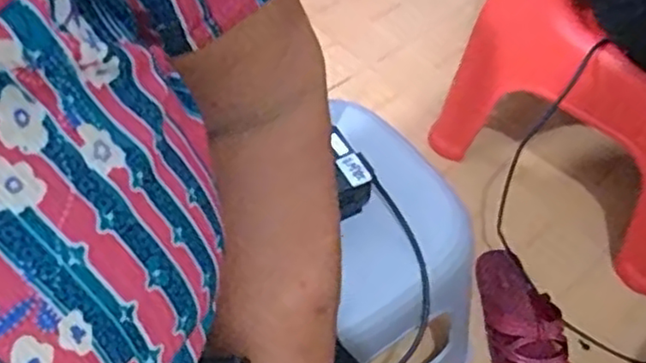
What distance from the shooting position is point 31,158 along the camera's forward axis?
16.0 cm

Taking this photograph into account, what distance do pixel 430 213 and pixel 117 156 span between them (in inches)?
18.31

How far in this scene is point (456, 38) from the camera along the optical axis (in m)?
1.254

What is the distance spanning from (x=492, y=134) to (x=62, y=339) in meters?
1.001

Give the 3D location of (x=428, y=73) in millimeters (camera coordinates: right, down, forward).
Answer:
(200, -204, 1258)

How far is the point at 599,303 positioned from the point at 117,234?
3.131 ft

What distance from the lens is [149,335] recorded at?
191 mm

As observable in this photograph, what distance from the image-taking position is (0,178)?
0.155 metres

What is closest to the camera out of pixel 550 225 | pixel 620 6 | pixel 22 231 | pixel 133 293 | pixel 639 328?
pixel 22 231

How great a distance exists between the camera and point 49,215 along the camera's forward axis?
0.532 ft

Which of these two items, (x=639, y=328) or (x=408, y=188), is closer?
(x=408, y=188)

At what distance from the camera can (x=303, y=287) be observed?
28.9 cm

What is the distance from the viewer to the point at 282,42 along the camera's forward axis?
27.5 cm

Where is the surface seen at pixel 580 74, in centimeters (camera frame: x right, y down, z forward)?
(30.9, -12.8, 79.8)

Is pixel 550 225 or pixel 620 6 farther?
pixel 550 225

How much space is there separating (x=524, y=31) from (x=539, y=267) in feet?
1.359

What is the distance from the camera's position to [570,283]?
102.7 centimetres

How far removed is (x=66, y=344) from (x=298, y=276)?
13.3cm

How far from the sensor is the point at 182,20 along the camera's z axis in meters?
0.220

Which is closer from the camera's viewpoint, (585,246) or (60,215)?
(60,215)

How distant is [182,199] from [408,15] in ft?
3.935

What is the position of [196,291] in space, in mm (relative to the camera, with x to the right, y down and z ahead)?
(-40, 35, 210)

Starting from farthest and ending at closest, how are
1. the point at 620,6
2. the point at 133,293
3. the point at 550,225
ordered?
1. the point at 550,225
2. the point at 620,6
3. the point at 133,293
